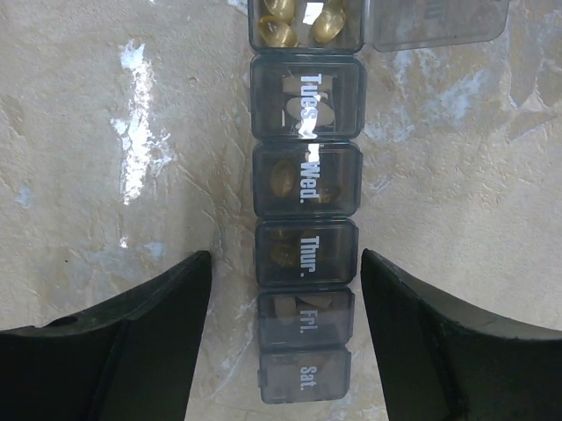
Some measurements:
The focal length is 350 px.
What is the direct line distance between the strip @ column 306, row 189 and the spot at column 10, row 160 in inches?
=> 4.5 inches
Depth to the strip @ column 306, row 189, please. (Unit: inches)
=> 4.9 inches
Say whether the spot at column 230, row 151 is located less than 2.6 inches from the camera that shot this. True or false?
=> false
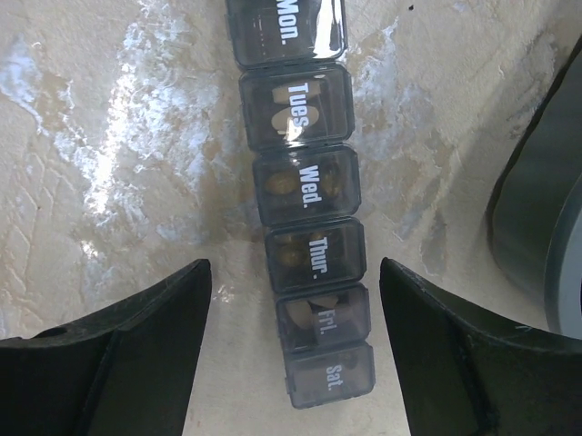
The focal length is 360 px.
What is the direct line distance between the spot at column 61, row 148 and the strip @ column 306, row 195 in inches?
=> 3.8 inches
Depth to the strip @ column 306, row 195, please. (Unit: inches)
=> 5.3 inches
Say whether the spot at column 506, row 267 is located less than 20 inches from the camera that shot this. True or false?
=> true
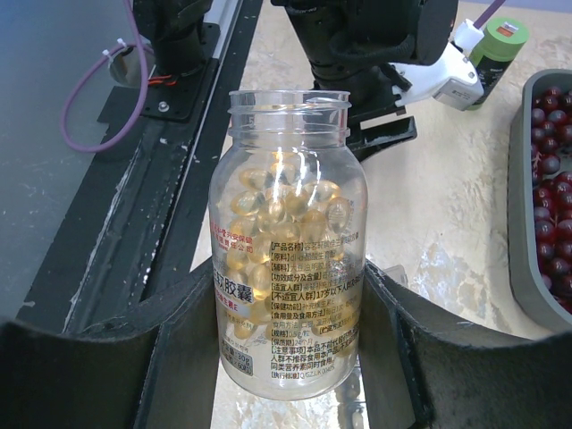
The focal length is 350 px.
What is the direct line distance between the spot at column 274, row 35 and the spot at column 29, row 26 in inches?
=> 14.7 inches
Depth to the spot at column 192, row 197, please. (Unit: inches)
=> 16.3 inches
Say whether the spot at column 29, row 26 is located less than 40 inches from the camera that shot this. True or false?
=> true
